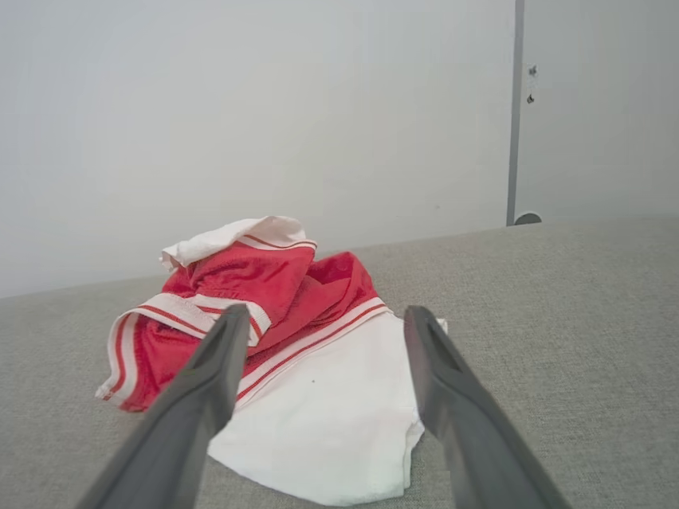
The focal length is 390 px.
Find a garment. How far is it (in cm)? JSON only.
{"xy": [320, 433], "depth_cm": 21.6}
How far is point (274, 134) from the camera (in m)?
0.522
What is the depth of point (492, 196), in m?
0.549
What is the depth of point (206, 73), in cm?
49.1
